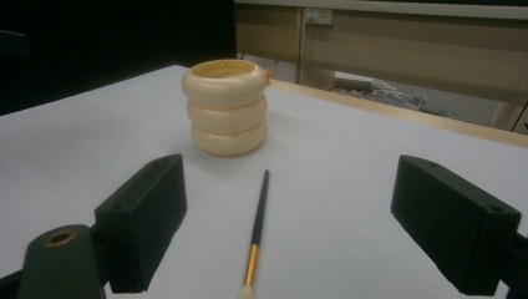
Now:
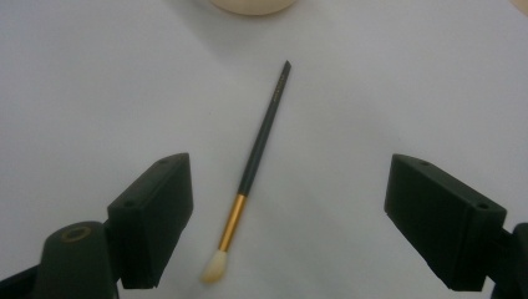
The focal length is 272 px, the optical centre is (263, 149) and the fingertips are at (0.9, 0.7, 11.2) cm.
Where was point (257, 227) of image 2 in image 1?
[273, 265]
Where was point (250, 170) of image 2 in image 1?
[257, 227]
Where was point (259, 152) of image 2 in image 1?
[261, 216]
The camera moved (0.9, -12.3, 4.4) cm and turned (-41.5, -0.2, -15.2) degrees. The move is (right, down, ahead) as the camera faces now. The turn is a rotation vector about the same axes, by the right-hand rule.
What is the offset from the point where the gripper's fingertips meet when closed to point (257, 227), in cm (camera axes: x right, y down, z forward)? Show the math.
Same point in image 1: (273, 265)
Lens distortion: small
Without the rotation = (273, 265) rotated by (41.5, 0.2, 15.2) degrees = (270, 60)
Shift in y = 60 − 227 = -167 px
Pixels from centre = 60 − 149 = -89 px
Depth = (focal length × move down − pixels from centre × move ahead) ÷ shift = (272 × (-12.3) − (-89) × 4.4) ÷ (-167) = (-3345.6 − (-391.6)) ÷ (-167) = -2954 ÷ (-167) = 17.7 cm
Right of the camera = (x − centre x) × depth ÷ focal length = (257 − 263) × 17.7 ÷ 272 = -0.4 cm
Down from the camera = (y − centre y) × depth ÷ focal length = (227 − 149) × 17.7 ÷ 272 = 5.1 cm
From the fingertips = (right, down, depth) − fingertips = (-0.4, 5.1, 17.7) − (0.9, 0.7, 11.2) = (-1.3, 4.4, 6.5) cm
Between the fingers? no
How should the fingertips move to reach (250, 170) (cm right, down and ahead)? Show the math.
Same point in image 1: (257, 227)
Lens distortion: small
Without the rotation = (257, 227) rotated by (41.5, 0.2, 15.2) degrees = (264, 17)
Shift in y = 17 − 170 = -153 px
Pixels from centre = 17 − 149 = -132 px
Depth = (focal length × move down − pixels from centre × move ahead) ÷ shift = (272 × (-12.3) − (-132) × 4.4) ÷ (-153) = (-3345.6 − (-580.8)) ÷ (-153) = -2764.8 ÷ (-153) = 18.1 cm
Right of the camera = (x − centre x) × depth ÷ focal length = (250 − 263) × 18.1 ÷ 272 = -0.9 cm
Down from the camera = (y − centre y) × depth ÷ focal length = (170 − 149) × 18.1 ÷ 272 = 1.4 cm
From the fingertips = (right, down, depth) − fingertips = (-0.9, 1.4, 18.1) − (0.9, 0.7, 11.2) = (-1.8, 0.7, 6.9) cm
Between the fingers? no
